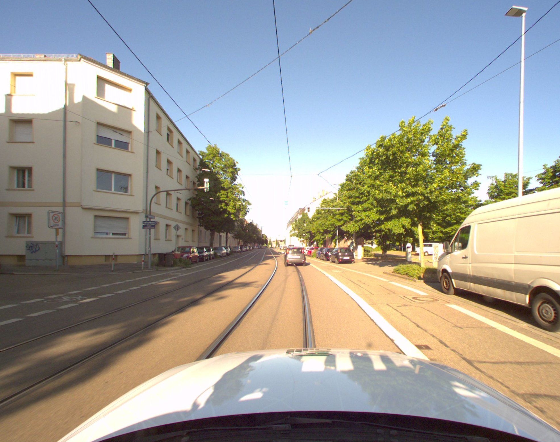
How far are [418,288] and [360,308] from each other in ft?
13.8

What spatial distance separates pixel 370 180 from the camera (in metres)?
13.3

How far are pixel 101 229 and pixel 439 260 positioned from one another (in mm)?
21628

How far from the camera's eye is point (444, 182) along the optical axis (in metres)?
10.5

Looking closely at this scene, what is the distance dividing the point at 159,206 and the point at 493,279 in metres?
25.7

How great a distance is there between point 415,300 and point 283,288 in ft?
14.8

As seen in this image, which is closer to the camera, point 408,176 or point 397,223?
point 408,176

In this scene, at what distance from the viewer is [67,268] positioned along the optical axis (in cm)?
1793

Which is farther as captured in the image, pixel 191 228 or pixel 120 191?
pixel 191 228

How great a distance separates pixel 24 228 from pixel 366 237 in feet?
106

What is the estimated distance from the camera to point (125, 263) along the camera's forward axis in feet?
69.5

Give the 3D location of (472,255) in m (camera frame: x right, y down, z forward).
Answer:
(5.09, 0.89, 6.77)

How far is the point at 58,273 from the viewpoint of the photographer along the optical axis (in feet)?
51.5

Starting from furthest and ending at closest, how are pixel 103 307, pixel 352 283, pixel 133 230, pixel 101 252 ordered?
pixel 133 230, pixel 101 252, pixel 352 283, pixel 103 307

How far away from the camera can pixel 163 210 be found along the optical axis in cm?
2726

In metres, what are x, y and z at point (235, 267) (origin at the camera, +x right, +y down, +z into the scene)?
(-3.08, 3.27, 19.55)

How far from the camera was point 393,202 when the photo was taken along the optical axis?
39.7 ft

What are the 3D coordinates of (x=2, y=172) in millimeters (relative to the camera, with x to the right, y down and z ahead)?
(-18552, -3149, 20779)

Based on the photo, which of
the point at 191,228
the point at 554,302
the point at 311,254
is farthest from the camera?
the point at 311,254

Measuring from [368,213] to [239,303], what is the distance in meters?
19.4

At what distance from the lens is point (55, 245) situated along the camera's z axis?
19434 millimetres

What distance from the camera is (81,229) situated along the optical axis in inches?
780

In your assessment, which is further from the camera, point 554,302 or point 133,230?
point 133,230
